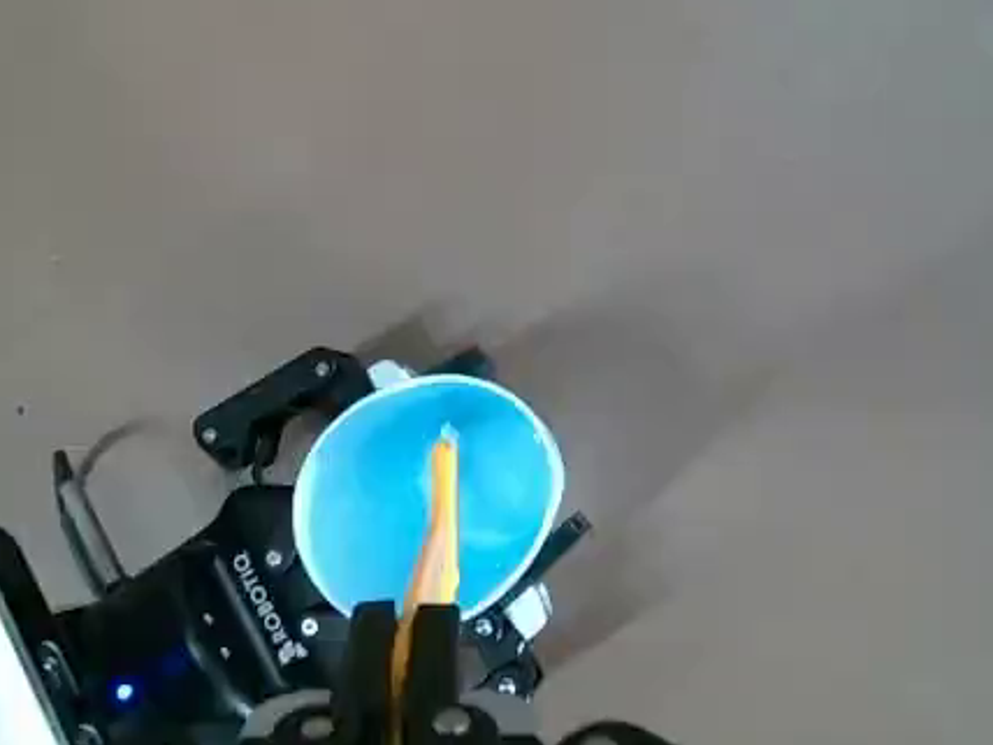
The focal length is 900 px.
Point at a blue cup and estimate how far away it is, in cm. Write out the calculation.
Location: (363, 483)
Edge pixels: (295, 492), (560, 497)
Apparent size = √((560 - 295)² + (497 - 492)²) = 265 px
Real size ≈ 8.2 cm
Depth = focal length · real size / apparent size = 900 · 8.2 / 265 = 27.8 cm
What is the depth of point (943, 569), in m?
0.299
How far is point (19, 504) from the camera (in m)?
0.406
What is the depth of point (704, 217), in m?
0.319
